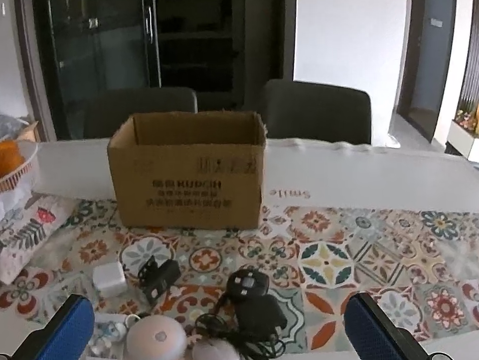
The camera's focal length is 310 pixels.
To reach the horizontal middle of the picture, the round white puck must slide right.
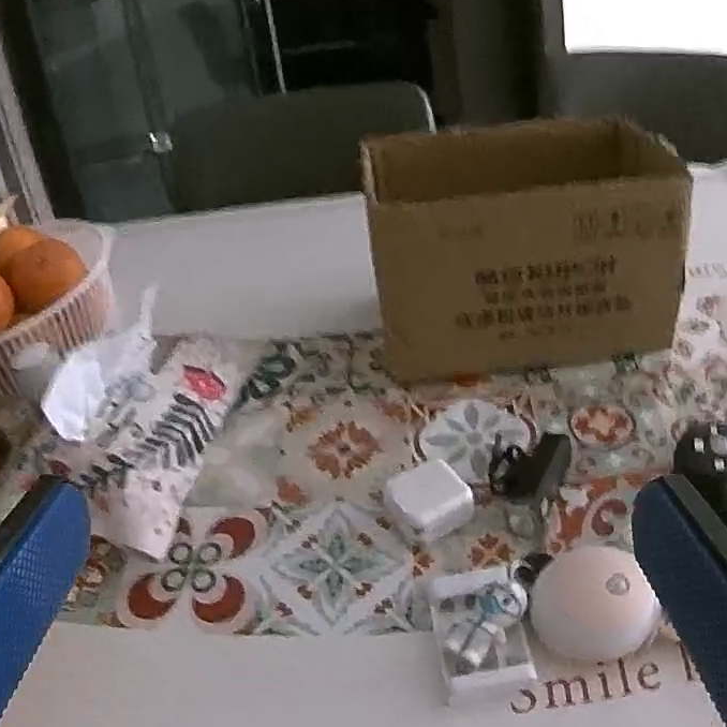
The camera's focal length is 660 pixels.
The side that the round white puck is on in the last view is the right.
